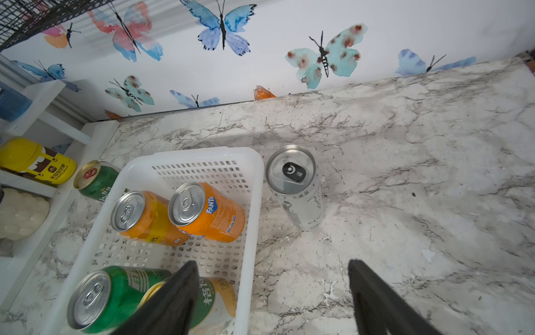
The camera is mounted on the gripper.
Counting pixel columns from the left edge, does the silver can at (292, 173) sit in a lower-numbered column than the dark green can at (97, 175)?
no
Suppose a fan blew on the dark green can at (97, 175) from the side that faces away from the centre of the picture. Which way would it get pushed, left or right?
right
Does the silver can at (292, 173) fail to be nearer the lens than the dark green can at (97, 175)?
no
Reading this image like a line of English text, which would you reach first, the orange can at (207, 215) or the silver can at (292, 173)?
the orange can
